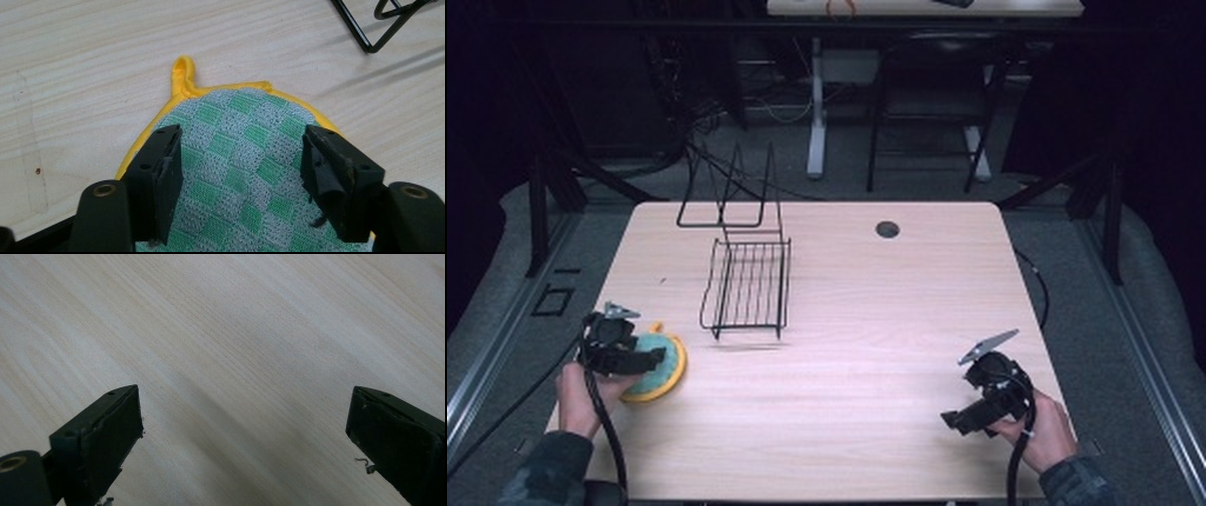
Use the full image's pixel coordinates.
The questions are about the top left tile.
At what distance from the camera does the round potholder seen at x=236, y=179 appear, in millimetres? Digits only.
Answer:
107
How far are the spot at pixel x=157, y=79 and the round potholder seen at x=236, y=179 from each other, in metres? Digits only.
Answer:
0.084
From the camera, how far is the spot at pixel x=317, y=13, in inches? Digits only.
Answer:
6.6
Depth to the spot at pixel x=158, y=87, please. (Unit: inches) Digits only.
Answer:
6.1
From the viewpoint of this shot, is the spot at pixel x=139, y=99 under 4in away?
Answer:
Nope.
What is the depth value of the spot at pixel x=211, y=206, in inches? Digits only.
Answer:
4.1
